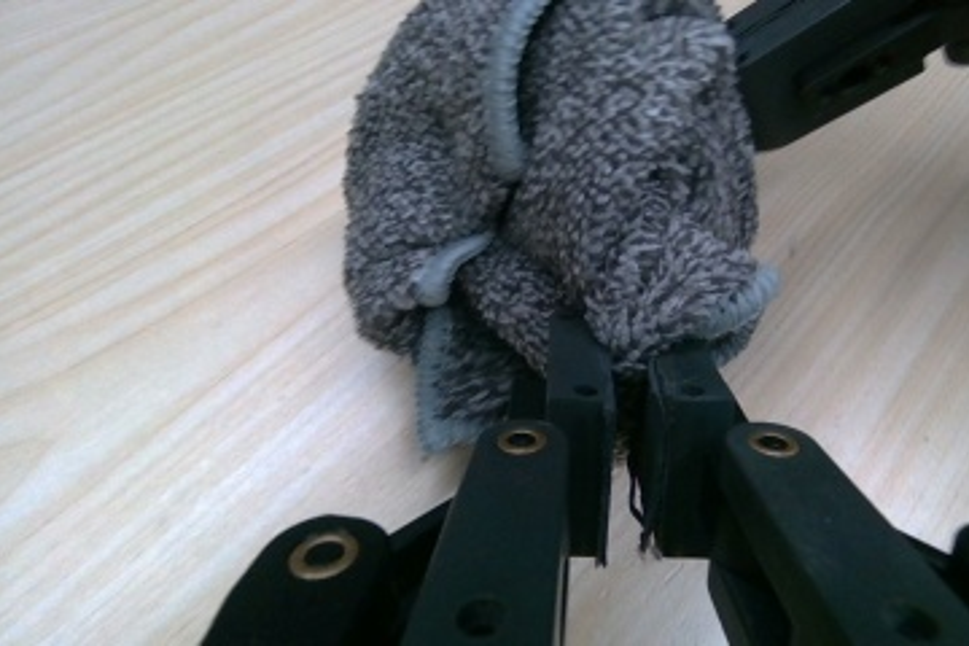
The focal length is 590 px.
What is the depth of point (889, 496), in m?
0.134
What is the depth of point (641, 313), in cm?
8.6
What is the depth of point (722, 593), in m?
0.073
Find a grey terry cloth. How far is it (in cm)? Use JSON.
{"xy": [561, 203], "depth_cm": 9.1}
